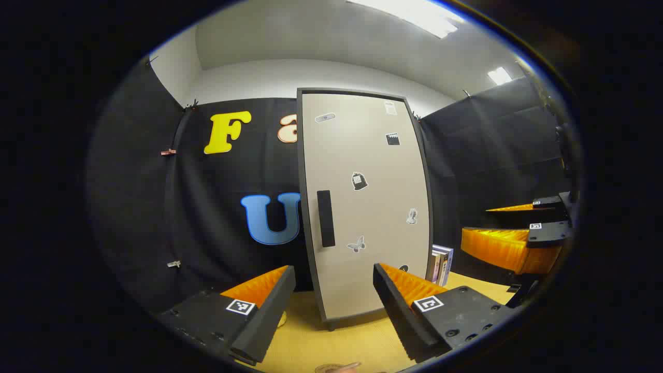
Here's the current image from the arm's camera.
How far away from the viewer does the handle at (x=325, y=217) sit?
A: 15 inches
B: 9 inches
A
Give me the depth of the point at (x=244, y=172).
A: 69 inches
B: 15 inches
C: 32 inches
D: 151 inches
C
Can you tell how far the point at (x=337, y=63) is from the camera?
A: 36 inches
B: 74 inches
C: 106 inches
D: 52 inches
D
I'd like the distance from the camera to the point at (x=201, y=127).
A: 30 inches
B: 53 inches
A
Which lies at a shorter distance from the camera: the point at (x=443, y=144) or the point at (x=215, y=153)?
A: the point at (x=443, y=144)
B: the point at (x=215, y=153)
B
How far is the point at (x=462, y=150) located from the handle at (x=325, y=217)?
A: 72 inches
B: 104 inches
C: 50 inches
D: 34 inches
C
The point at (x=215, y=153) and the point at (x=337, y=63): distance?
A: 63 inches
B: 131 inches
A
